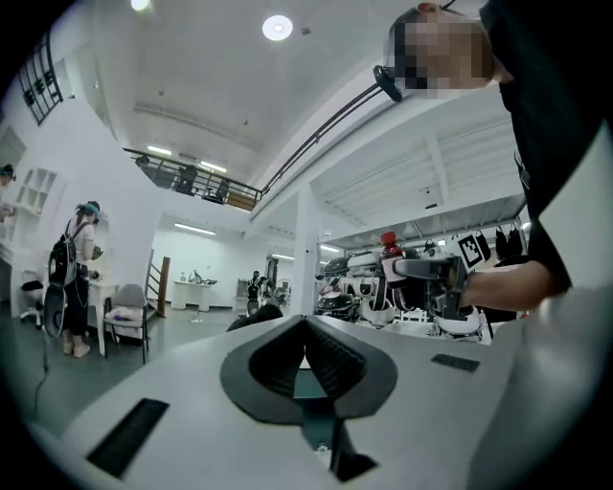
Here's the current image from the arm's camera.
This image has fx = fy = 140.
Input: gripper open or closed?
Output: Looks closed or nearly closed
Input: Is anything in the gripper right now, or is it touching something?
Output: No, it doesn't appear to be holding or touching anything.
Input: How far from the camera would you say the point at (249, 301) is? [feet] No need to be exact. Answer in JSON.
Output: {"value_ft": 11}
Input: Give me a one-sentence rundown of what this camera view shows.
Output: A fisheye view of a white-walled workshop with black ribbed gripper fingers in front, a person in dark clothing reaching in with a handheld device on the right, and someone with a backpack standing by a table and chair on the left.
